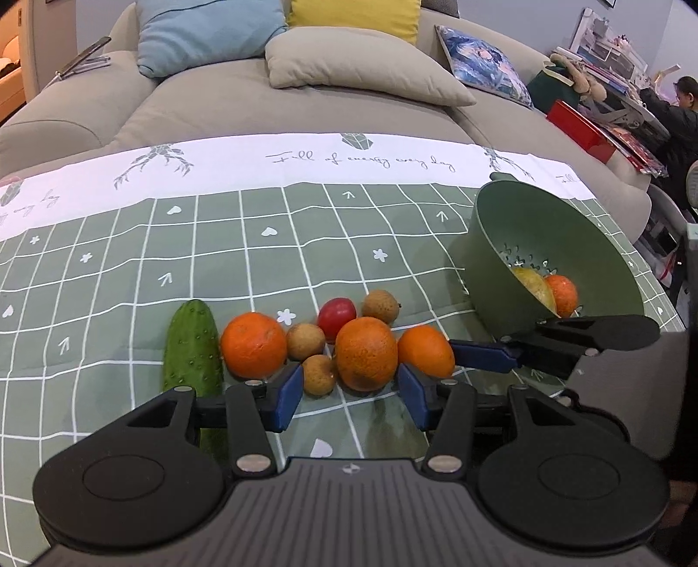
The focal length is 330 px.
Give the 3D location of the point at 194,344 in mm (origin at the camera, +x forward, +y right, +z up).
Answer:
(178, -93, -32)

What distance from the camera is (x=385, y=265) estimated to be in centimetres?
28.9

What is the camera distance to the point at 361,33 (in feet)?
2.131

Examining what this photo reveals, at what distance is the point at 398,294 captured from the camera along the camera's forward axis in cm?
27.0

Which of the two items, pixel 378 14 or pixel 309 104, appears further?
pixel 378 14

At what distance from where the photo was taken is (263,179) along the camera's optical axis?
35.0 centimetres

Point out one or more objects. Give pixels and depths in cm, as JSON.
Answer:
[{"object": "red fruit", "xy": [336, 314], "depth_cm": 22.2}, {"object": "green checked tablecloth", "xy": [271, 271], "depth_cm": 26.4}, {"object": "beige sofa", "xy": [271, 105], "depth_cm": 49.3}, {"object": "cucumber", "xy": [192, 353], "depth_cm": 17.3}]

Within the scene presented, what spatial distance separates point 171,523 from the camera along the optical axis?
1.52 inches

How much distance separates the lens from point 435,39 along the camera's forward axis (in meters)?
0.903

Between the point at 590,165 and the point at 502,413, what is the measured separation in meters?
1.031

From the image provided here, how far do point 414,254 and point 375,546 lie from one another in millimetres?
282

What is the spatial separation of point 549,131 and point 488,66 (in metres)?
0.298

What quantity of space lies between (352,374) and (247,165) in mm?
296

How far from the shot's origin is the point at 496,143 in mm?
603

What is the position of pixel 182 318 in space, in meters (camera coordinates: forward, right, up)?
(0.190, -0.108, -0.017)

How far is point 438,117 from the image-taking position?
1.981 feet

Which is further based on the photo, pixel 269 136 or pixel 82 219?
pixel 269 136

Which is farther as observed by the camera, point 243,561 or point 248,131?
point 248,131
